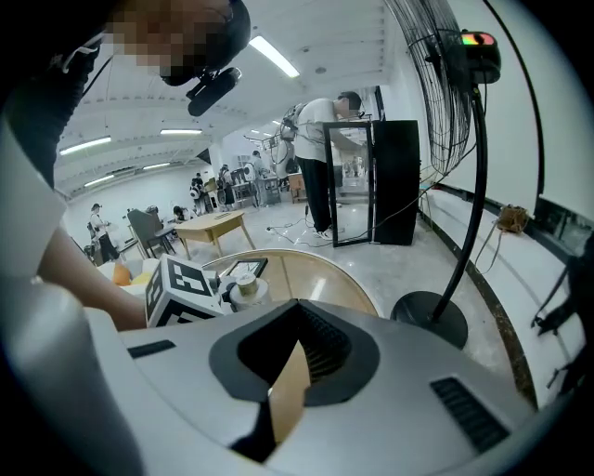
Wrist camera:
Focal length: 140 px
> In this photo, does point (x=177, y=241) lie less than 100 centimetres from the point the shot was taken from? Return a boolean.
False
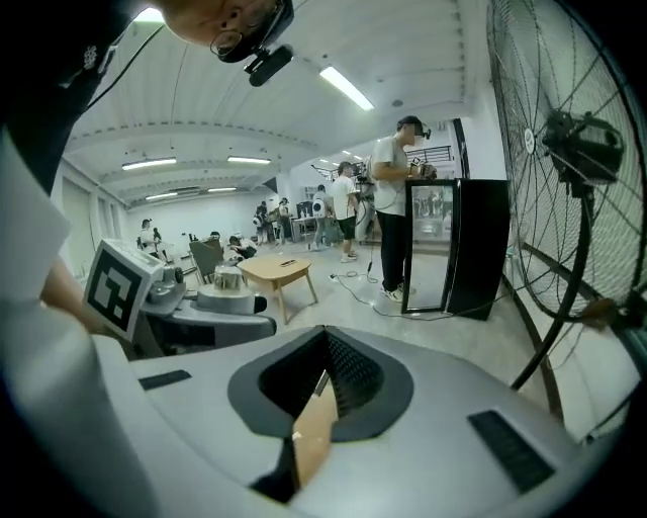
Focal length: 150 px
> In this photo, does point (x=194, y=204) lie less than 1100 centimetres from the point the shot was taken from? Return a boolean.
True
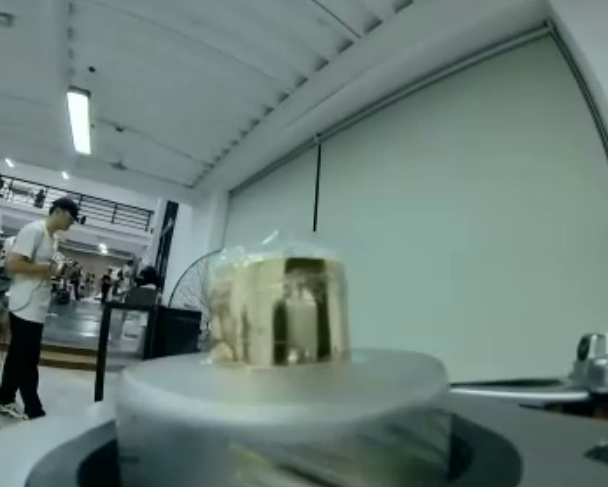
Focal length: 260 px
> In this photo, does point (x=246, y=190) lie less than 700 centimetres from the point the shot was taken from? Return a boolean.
True
